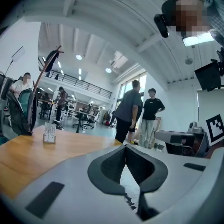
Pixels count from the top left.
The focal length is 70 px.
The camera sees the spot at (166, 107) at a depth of 6.5 feet.
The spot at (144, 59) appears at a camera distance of 4.3 feet.
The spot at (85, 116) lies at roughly 8.9 feet from the camera.
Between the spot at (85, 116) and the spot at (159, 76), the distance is 10.2 feet.
